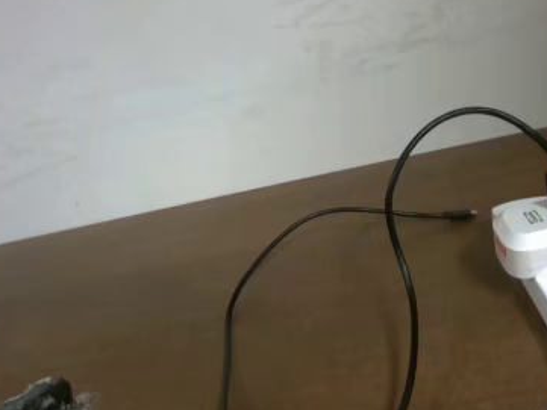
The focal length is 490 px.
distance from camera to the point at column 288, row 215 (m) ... 0.558
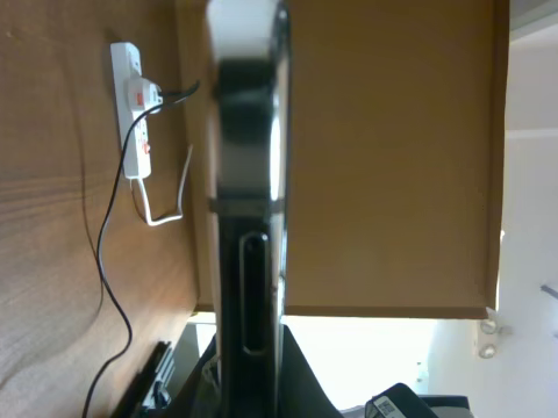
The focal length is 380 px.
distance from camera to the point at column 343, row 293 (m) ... 1.013
